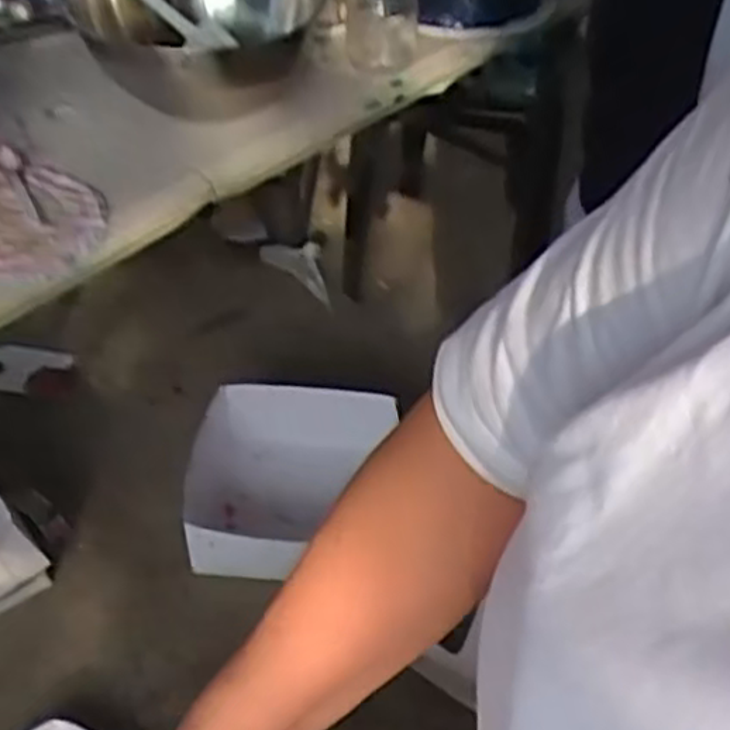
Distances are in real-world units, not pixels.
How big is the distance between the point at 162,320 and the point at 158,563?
0.542m

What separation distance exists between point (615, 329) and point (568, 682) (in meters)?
0.109

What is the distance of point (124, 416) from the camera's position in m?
1.722

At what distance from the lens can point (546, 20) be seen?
49.16 inches

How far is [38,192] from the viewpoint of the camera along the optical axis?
0.889m

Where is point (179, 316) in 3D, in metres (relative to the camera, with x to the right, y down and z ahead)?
(-0.353, -0.076, 1.856)

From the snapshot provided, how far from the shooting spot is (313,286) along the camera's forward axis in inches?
79.41

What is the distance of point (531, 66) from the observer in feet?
5.724

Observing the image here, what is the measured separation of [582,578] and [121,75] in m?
0.851

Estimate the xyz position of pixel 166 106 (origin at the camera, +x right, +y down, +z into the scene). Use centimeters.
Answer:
(-19.0, -23.6, 98.1)

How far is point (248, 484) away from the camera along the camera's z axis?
1.644 metres

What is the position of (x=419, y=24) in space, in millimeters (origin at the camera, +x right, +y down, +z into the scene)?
(62, -356, 1125)

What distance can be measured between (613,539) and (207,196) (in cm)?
76.6

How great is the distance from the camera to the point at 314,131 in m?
1.034

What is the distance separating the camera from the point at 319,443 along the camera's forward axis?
162.5 cm

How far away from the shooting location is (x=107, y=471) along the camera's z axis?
1.616m

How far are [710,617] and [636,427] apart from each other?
0.050 meters
